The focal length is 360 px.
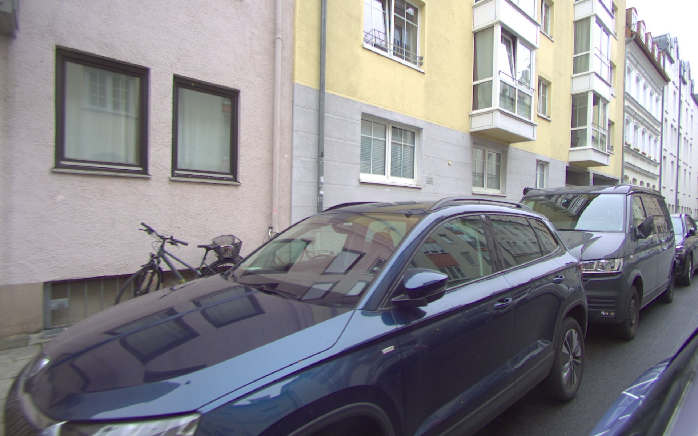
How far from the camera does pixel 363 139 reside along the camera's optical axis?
7193 millimetres

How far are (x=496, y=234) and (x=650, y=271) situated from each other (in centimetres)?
395

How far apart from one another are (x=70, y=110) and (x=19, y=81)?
24.1 inches

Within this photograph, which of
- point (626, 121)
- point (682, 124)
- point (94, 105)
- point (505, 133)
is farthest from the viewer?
point (682, 124)

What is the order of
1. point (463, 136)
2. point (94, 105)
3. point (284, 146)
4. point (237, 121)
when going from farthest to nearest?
point (463, 136) → point (284, 146) → point (237, 121) → point (94, 105)

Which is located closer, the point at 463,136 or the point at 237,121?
the point at 237,121

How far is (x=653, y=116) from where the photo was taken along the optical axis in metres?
22.9

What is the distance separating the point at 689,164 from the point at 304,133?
4144 centimetres

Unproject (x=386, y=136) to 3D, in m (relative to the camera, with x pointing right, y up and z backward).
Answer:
(0.88, 1.56, -7.53)

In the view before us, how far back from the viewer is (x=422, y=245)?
3194 millimetres

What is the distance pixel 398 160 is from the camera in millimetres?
7833

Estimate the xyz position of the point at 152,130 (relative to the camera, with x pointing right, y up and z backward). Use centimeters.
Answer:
(-245, 102, -461)

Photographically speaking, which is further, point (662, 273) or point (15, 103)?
point (662, 273)

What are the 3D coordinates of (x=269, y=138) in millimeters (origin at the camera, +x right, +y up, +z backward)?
(-1173, 1146, -5688)

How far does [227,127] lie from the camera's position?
5.66m

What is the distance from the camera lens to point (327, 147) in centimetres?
638

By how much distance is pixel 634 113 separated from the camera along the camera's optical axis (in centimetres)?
1997

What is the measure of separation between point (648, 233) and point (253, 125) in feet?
19.1

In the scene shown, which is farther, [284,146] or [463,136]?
[463,136]

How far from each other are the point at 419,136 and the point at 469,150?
6.21 ft

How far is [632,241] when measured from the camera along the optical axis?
452 centimetres

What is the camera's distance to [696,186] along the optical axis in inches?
1406

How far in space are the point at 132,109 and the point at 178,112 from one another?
57cm
